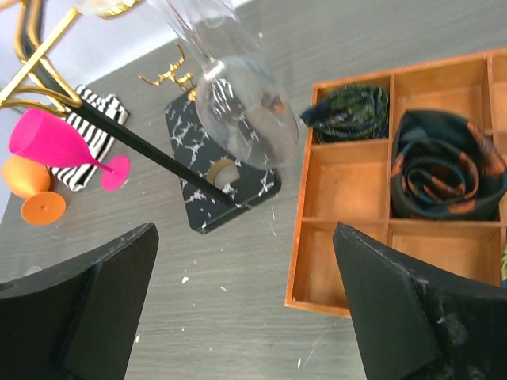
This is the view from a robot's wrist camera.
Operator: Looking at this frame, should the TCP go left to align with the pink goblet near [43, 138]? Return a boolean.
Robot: True
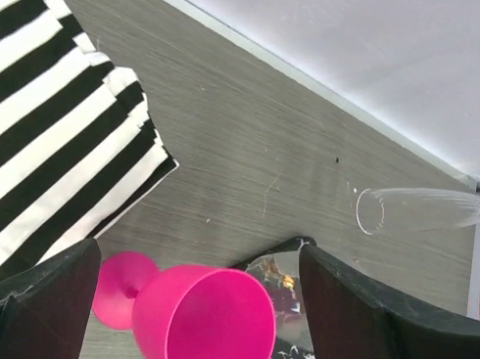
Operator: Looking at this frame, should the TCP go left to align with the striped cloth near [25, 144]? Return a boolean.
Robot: True
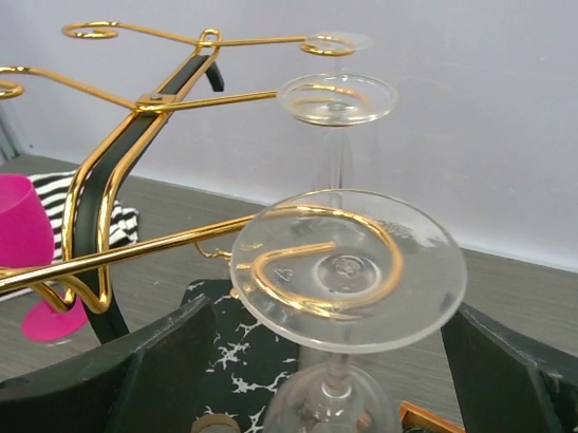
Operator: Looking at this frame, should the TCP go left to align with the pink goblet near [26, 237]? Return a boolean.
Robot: True
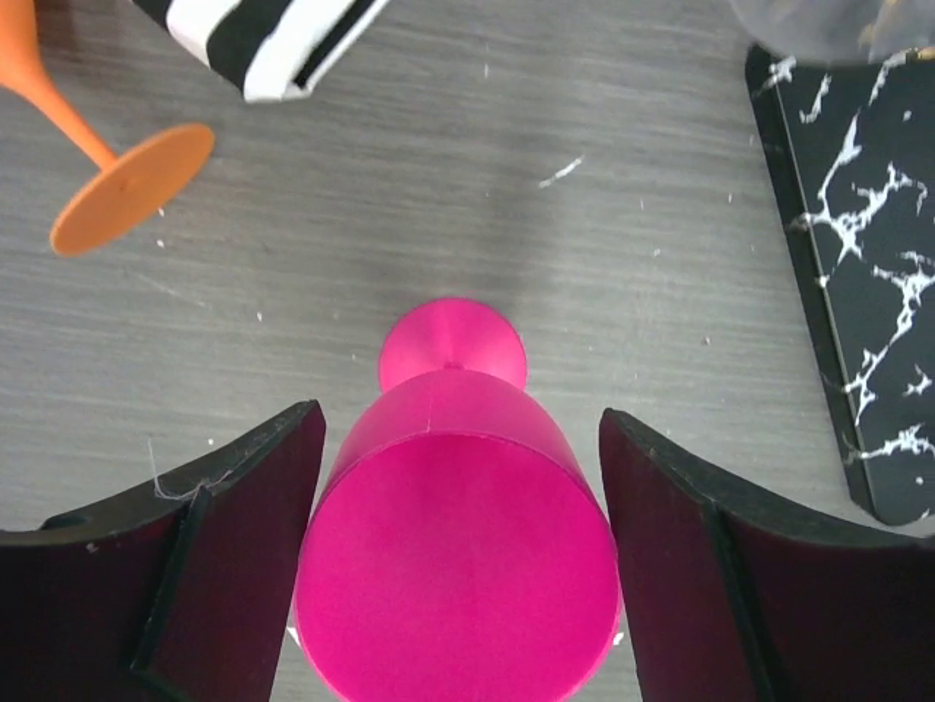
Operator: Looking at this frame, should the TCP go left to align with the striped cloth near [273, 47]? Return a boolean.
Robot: True
